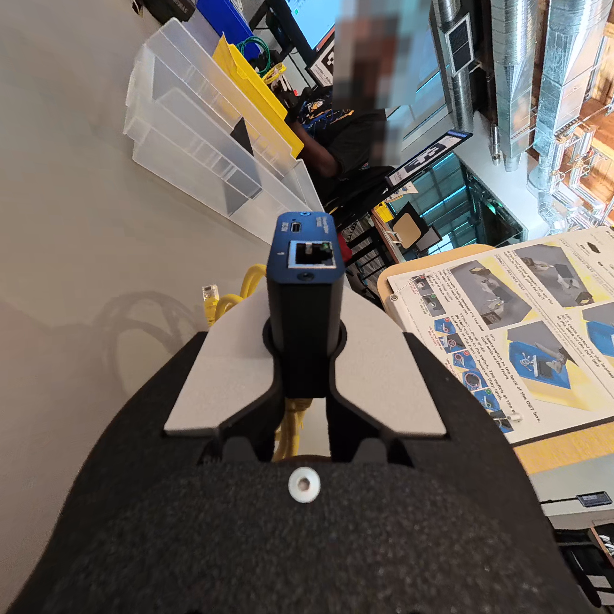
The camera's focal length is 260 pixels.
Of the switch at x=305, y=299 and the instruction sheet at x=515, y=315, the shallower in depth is the switch.
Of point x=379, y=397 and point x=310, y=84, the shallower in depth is point x=379, y=397.
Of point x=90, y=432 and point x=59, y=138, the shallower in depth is point x=90, y=432.
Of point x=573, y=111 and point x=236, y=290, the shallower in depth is point x=236, y=290.
